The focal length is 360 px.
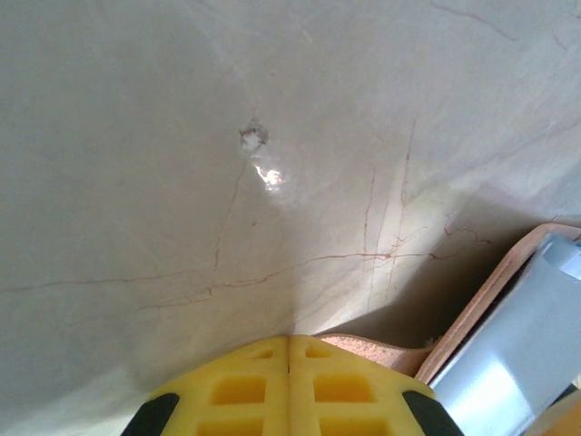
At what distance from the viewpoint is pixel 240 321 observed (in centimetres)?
7.7

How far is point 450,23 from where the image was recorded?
0.176ft

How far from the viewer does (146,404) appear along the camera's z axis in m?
0.060

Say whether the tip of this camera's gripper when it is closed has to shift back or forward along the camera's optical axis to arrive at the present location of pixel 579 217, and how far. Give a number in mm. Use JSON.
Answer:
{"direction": "forward", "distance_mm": 56}

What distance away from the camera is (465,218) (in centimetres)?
9.8

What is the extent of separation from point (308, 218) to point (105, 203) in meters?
0.034

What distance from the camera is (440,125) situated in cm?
6.8

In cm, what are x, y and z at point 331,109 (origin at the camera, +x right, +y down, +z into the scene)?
(0.7, -1.6, 5.3)

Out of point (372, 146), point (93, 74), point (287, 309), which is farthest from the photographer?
point (287, 309)

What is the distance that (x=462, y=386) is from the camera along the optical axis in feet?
0.359

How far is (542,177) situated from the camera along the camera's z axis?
106 mm

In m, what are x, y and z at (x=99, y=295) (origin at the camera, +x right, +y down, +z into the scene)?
(-0.029, 0.012, 0.054)

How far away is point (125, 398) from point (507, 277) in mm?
111

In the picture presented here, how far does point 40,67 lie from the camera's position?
34 millimetres

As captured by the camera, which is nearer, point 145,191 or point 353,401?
point 145,191

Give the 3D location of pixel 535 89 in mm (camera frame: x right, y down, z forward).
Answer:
(53, -28, 75)

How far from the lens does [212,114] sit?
0.045 metres

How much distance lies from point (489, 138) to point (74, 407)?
10.3 cm

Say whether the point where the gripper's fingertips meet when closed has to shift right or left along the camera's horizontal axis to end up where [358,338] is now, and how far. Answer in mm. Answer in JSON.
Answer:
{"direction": "right", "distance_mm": 20}

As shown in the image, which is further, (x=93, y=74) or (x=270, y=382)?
(x=270, y=382)

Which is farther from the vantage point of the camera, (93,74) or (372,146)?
(372,146)

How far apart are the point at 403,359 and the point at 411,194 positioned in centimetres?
6.0

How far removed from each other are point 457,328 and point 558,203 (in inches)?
2.44

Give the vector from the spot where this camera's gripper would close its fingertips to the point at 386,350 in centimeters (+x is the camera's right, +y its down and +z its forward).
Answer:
(2.9, 0.4, 1.3)

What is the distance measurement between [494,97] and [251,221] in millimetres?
54

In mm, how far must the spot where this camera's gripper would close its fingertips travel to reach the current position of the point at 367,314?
28

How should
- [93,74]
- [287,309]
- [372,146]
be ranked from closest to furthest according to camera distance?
[93,74], [372,146], [287,309]
